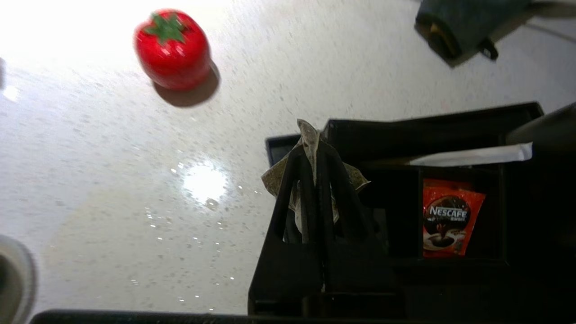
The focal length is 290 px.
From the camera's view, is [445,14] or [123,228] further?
[445,14]

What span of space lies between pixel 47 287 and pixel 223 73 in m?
0.274

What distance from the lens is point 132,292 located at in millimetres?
260

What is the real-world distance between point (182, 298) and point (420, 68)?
1.266 ft

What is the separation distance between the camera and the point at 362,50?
37.3 centimetres

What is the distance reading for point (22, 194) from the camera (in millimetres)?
279

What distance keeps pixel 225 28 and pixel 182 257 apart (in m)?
0.278

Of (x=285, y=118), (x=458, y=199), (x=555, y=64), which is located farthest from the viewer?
(x=555, y=64)

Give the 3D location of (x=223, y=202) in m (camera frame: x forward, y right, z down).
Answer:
(0.293, -0.065, 0.041)

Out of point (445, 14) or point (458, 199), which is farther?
point (445, 14)

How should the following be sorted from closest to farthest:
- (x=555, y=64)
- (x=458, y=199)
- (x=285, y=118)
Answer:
(x=458, y=199)
(x=285, y=118)
(x=555, y=64)

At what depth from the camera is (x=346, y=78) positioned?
1.169 feet

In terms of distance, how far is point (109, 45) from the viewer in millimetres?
342

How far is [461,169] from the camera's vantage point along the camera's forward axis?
0.828 feet

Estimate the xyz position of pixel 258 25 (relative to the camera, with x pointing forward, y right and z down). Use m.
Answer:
(0.372, -0.038, -0.177)

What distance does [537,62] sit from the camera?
1.312 ft

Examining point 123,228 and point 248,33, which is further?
point 248,33

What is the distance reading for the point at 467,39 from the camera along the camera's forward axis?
35.7 centimetres

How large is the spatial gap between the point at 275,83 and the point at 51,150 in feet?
0.814

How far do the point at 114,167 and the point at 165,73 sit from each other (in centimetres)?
11.0

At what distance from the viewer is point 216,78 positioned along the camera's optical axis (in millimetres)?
341

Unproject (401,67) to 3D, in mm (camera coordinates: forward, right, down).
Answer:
(373, 148, -124)

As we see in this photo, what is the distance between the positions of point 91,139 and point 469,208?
15.13 inches
